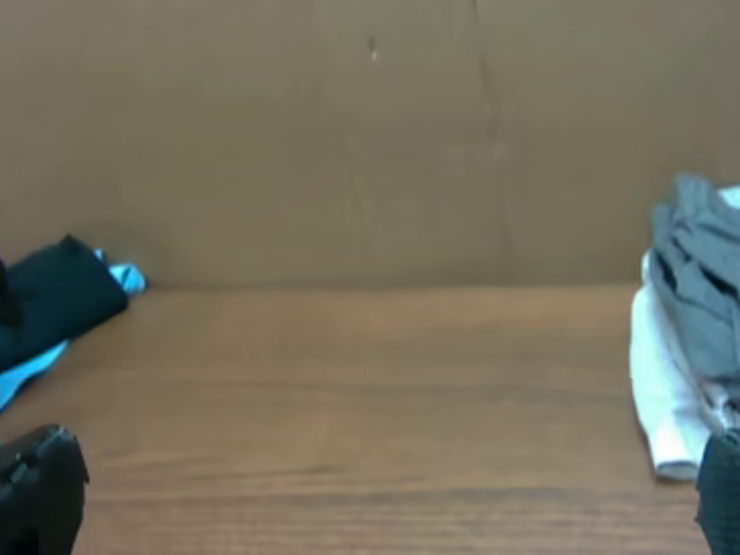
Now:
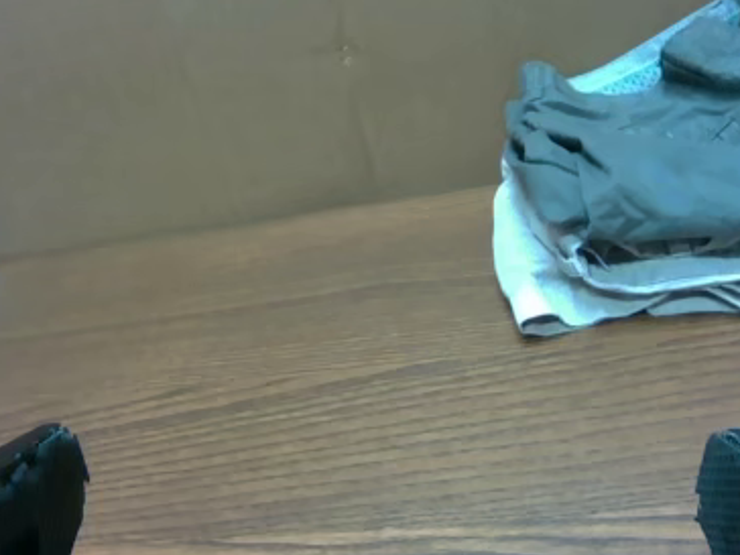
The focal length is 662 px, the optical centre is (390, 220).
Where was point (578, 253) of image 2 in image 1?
[724, 404]
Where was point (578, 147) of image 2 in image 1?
[733, 291]
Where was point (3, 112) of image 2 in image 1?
[178, 164]
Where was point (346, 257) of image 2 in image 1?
[481, 344]
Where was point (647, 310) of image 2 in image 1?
out of view
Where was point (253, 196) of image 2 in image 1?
[392, 262]
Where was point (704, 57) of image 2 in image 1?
out of view
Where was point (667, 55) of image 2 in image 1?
out of view
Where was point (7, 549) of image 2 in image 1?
on the gripper
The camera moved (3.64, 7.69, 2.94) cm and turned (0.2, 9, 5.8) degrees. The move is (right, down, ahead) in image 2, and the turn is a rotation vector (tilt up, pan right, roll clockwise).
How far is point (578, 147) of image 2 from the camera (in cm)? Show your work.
Match in image 1: (733, 291)
Lens distortion: small
With the camera's turn undone = (733, 291) rotated by (-0.2, -9, -5.8) degrees = (615, 261)
Parallax in y = 261 − 147 = 114 px
Pixels from centre = 261 − 220 = 41 px
Depth = (focal length × move down − pixels from centre × move ahead) ÷ parallax = (662 × 7.69 − 41 × 2.94) ÷ 114 = (5090.78 − 120.54) ÷ 114 = 4970.24 ÷ 114 = 43.6 cm
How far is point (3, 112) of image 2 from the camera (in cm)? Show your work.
Match in image 1: (178, 164)
Lens distortion: small
With the camera's turn undone = (178, 164) rotated by (-0.2, -9, -5.8) degrees = (52, 191)
Parallax in y = 191 − 112 = 79 px
Pixels from centre = 191 − 220 = -29 px
Depth = (focal length × move down − pixels from centre × move ahead) ÷ parallax = (662 × 7.69 − (-29) × 2.94) ÷ 79 = (5090.78 − (-85.26)) ÷ 79 = 5176.04 ÷ 79 = 65.5 cm
